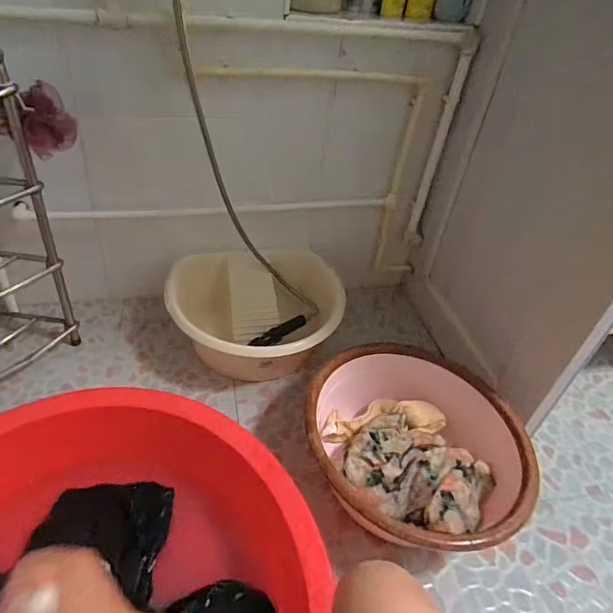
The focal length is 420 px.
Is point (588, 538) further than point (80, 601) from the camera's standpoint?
Yes

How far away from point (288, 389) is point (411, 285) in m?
0.510

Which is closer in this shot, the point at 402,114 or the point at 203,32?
the point at 203,32

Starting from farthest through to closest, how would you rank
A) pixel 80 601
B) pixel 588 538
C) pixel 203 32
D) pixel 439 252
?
pixel 439 252 → pixel 588 538 → pixel 203 32 → pixel 80 601

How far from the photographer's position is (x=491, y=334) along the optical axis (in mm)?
1107

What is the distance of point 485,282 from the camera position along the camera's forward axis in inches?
42.89

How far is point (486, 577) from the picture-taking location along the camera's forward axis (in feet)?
2.707

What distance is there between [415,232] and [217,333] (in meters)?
0.623

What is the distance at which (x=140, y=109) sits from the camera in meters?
0.866

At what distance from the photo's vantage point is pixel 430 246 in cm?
121.2

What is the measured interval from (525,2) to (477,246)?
0.509 m

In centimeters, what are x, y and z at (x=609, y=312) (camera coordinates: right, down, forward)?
(49.6, 0.4, 76.8)

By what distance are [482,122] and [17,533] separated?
1217mm

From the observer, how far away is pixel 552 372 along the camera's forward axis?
0.974 m

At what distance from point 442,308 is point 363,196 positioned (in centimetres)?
37.8

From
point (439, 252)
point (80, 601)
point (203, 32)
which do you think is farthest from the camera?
point (439, 252)

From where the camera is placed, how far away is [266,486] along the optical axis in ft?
2.300

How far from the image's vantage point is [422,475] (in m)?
0.845

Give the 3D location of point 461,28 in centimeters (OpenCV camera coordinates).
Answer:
(33.3, -60.8, 91.3)

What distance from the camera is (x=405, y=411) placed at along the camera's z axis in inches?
37.42

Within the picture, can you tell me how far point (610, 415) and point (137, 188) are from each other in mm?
1286

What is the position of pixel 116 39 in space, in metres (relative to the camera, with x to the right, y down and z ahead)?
(-0.378, -0.532, 0.762)
